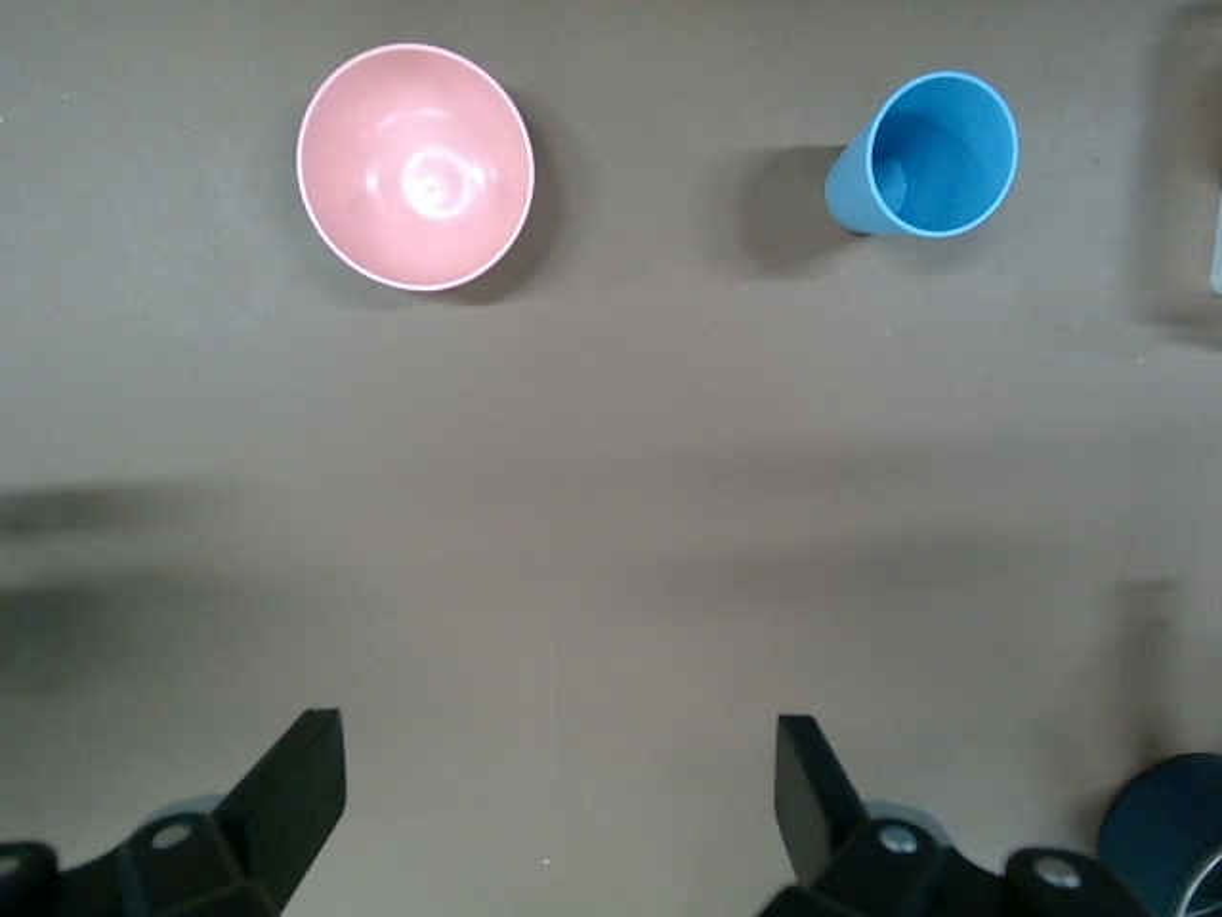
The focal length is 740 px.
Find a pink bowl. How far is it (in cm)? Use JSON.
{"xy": [413, 144], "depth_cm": 45.9}
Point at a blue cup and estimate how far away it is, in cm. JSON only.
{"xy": [930, 167], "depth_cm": 46.3}
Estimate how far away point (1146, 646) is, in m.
0.571
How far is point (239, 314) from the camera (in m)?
0.487
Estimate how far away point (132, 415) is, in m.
0.495
